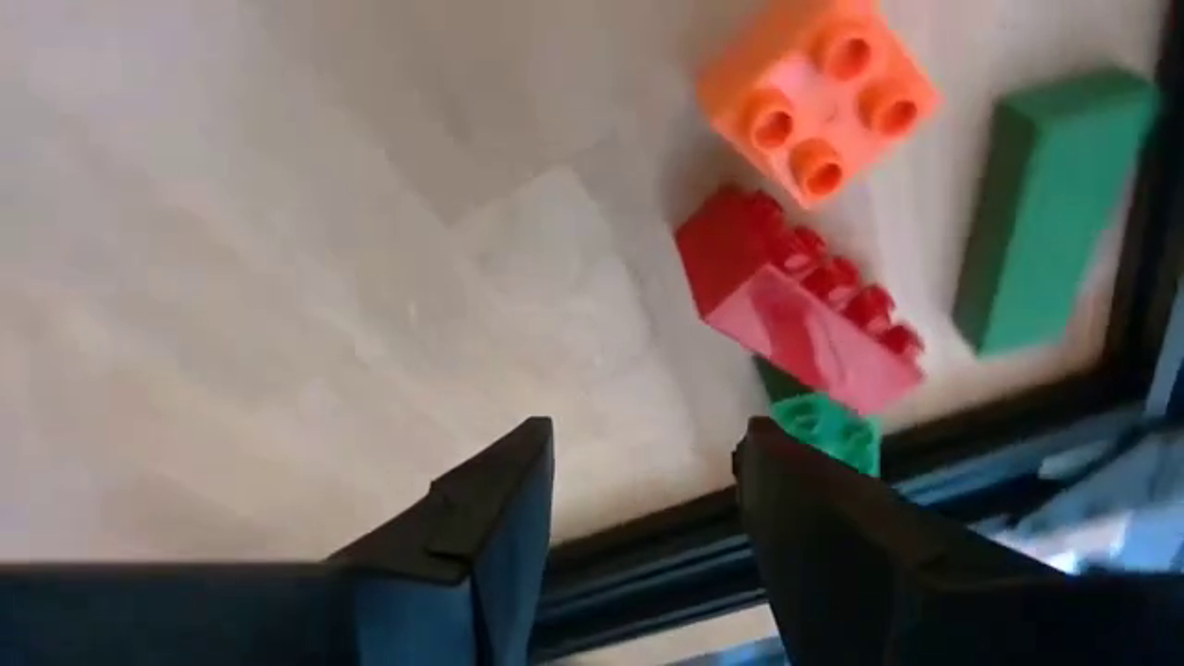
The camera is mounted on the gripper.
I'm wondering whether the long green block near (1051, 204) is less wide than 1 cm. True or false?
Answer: False
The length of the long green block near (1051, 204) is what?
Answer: Around 7.7 cm, longest side.
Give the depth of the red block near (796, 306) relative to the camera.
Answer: Close to 13.2 cm.
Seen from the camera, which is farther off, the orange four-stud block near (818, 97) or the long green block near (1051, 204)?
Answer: I think the long green block.
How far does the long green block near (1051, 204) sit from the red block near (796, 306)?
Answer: Roughly 6.6 cm.
